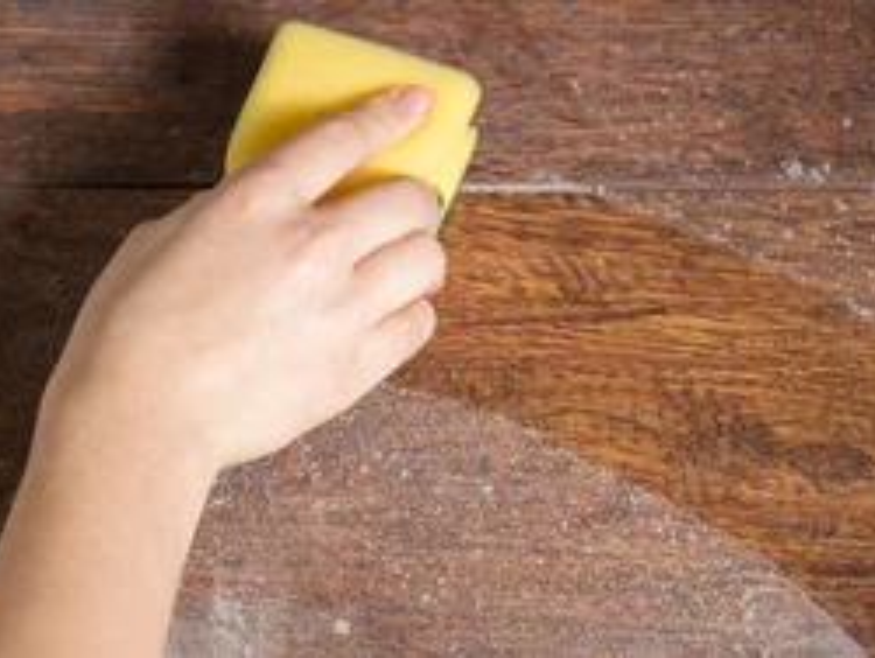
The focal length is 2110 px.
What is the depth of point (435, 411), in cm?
66.9
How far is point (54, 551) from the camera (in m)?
0.576
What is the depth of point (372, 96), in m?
0.636
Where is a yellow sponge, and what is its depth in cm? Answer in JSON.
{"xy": [348, 82], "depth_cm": 64.1}
